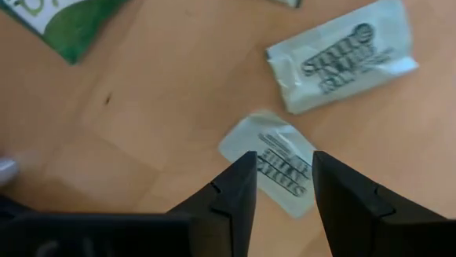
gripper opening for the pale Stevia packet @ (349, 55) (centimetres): 3.6
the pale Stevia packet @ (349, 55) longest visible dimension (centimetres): 6.3
